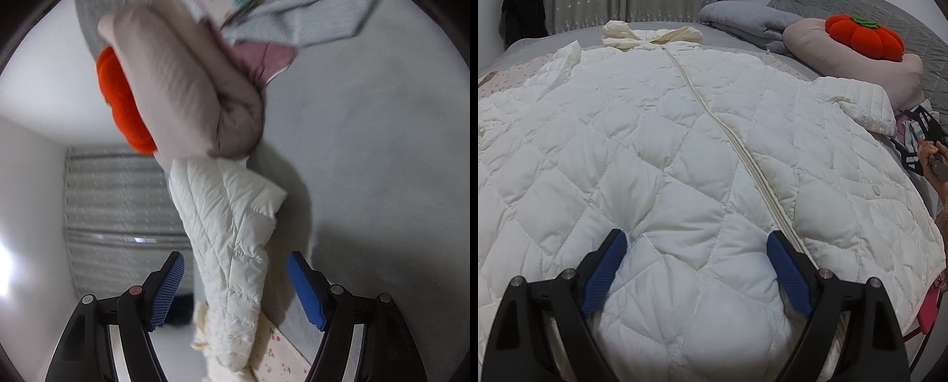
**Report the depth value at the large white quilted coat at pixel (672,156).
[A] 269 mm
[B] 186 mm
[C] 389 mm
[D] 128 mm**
D

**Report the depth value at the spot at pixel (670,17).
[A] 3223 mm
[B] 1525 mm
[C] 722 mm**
B

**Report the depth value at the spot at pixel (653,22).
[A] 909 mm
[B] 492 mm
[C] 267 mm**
A

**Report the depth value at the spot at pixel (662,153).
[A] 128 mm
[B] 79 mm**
A

